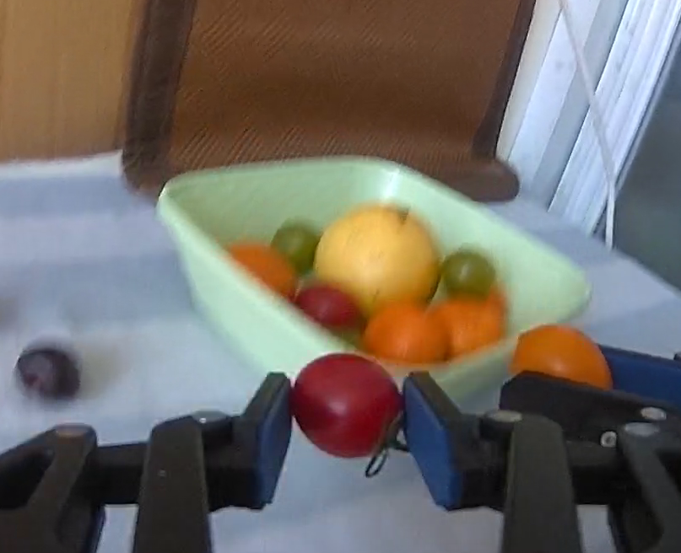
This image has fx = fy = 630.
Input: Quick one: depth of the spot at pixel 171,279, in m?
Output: It's about 0.320 meters away.
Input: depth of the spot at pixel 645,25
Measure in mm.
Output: 528 millimeters or so.
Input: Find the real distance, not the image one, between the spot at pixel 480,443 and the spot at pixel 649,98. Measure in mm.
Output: Just about 559 millimeters.
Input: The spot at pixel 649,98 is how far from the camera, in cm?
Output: Roughly 54.9 centimeters from the viewpoint.
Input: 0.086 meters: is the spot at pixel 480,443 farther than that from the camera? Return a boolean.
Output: true
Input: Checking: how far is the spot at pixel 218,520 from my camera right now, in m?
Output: 0.200 meters, roughly.
